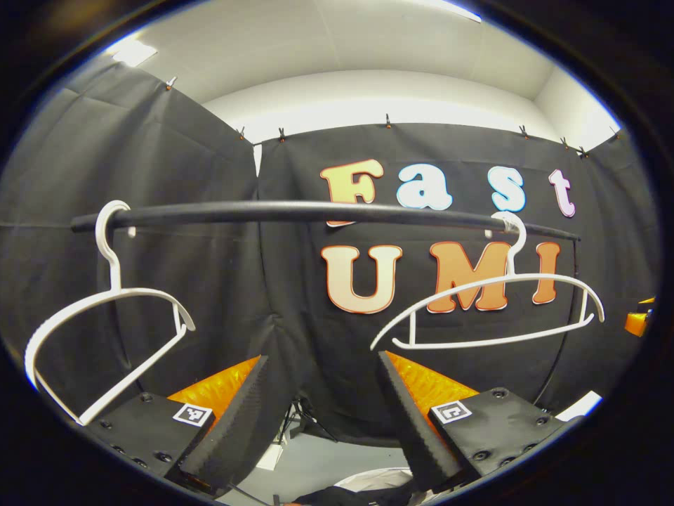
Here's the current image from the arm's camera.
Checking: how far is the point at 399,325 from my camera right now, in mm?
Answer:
880 millimetres
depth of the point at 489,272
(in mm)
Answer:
754 millimetres
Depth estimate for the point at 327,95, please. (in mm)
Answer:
1048 millimetres
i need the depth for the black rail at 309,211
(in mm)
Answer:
173 millimetres
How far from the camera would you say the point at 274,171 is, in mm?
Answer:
1096 millimetres
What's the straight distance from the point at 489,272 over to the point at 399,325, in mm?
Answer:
452 millimetres
